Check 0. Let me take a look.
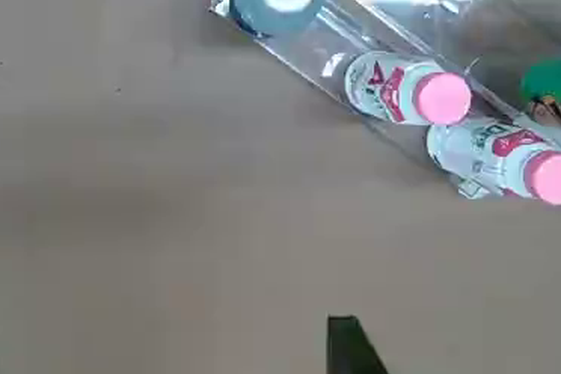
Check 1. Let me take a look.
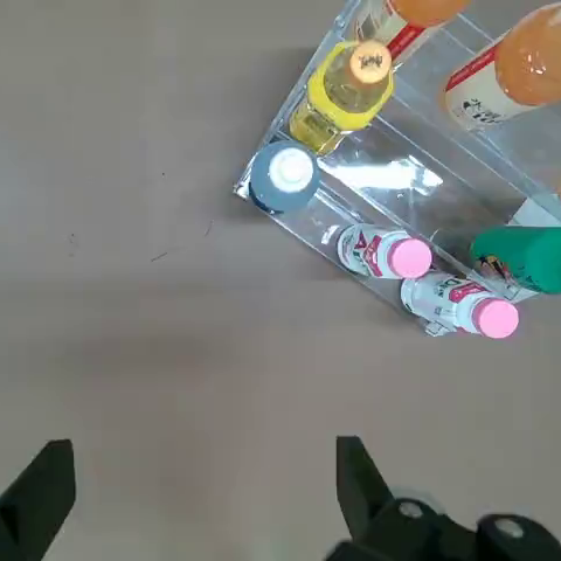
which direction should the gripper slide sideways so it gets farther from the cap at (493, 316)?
Left
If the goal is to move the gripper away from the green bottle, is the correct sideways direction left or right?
Left
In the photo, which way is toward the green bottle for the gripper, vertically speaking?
Up
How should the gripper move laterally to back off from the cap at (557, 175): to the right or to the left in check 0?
Left
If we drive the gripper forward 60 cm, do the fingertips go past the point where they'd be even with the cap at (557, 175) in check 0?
Yes
